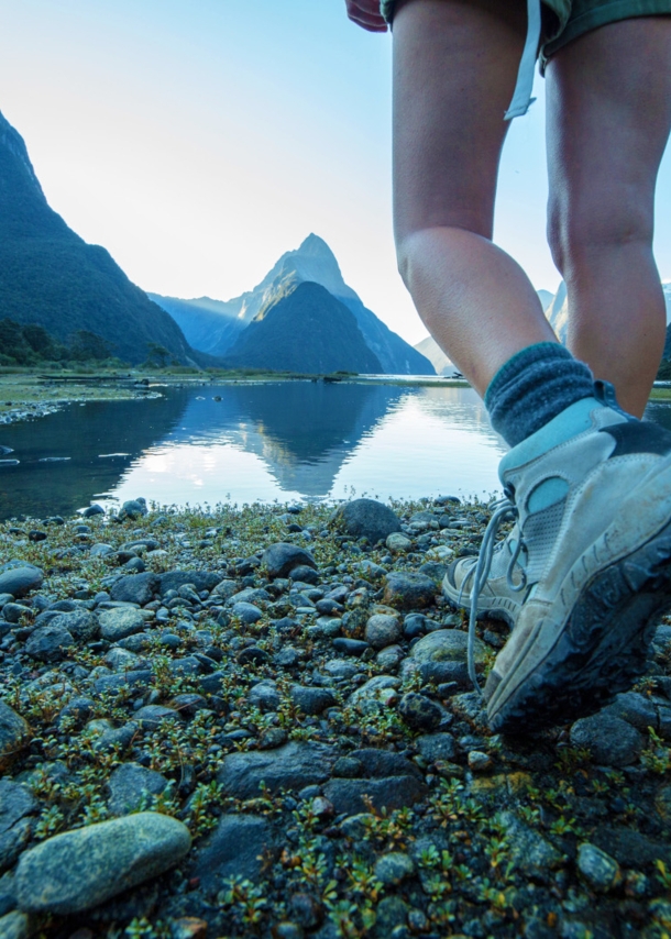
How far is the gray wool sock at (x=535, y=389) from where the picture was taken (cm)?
It's roughly 57.3 centimeters from the lens.
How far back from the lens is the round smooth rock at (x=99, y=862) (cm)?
I'd say 48.6 centimeters.
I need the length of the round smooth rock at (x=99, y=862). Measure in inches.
Probably 5.3 inches.
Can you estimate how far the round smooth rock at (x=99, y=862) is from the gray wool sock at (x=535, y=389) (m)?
Estimated: 0.512 meters.
